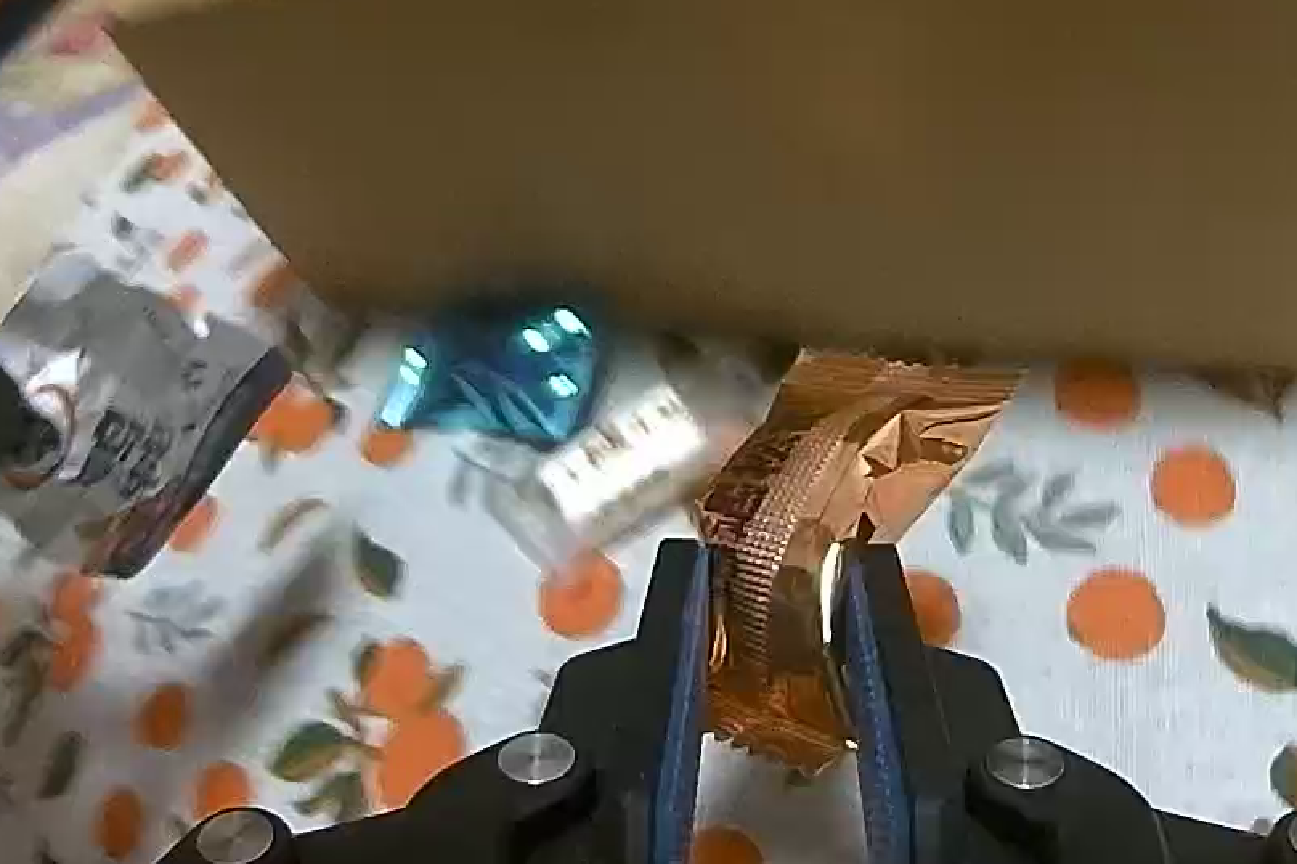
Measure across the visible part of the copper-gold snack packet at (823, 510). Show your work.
True size: about 5.8 cm
Opposite edges: (716, 731), (896, 362)
Apparent size = sqrt((896 - 716)^2 + (731 - 362)^2) = 411 px
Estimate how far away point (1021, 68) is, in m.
0.156
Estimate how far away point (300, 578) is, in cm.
23.6
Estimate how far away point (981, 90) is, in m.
0.162
